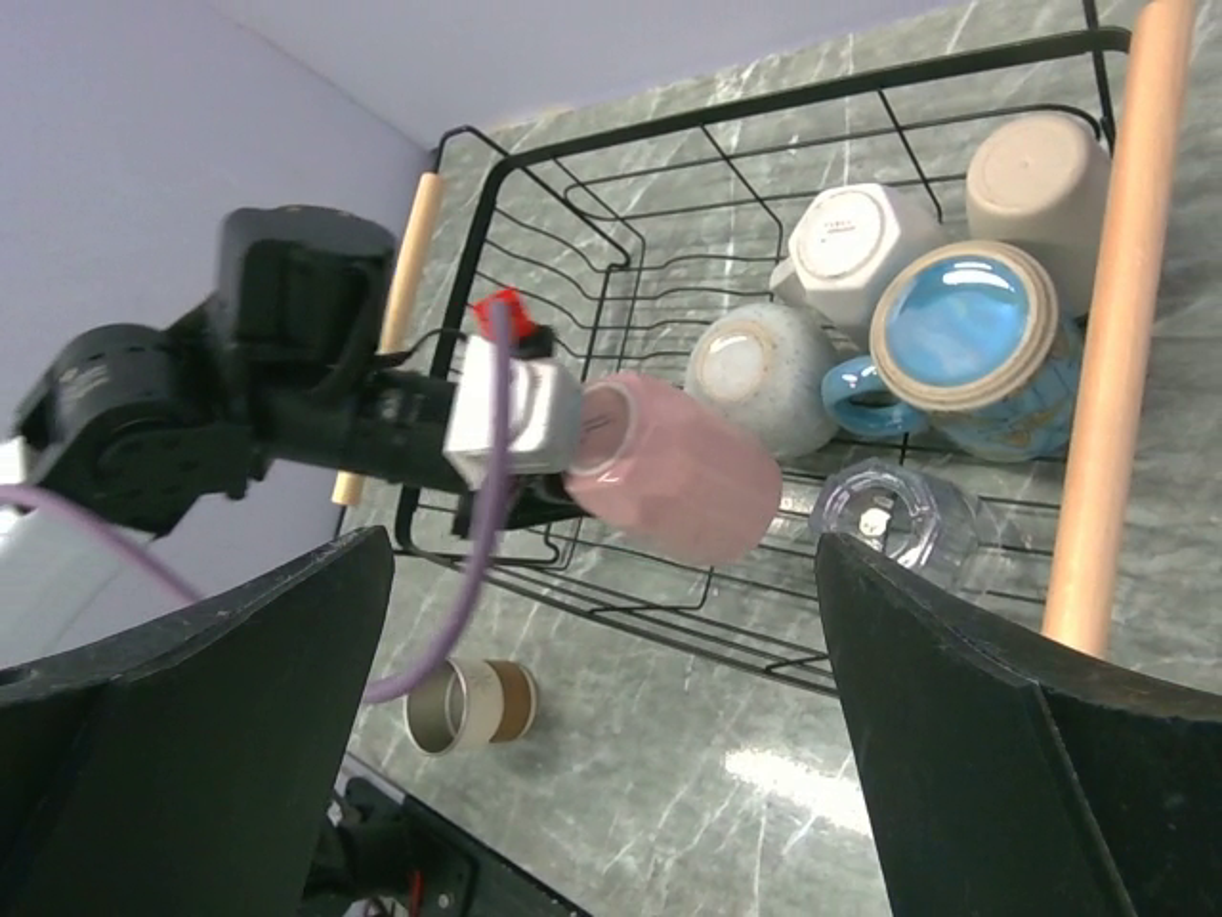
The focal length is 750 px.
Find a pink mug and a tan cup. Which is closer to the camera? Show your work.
Pink mug: at (669, 472), depth ≈ 34.9 cm
Tan cup: at (478, 702), depth ≈ 58.3 cm
Comparison: 34.9 < 58.3
Answer: pink mug
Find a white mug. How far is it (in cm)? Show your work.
Position in the image: (760, 362)
Edges: (712, 324), (821, 404)
Apparent size = √((821 - 712)² + (404 - 324)²) = 135 px
Real size ≈ 8.3 cm
Depth = focal length × real size / apparent size = 750 × 8.3 / 135 = 46.1 cm
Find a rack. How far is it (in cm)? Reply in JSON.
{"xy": [634, 230], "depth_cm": 68.2}
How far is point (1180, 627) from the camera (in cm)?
37.9
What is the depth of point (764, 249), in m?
0.59
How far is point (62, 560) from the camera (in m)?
0.31
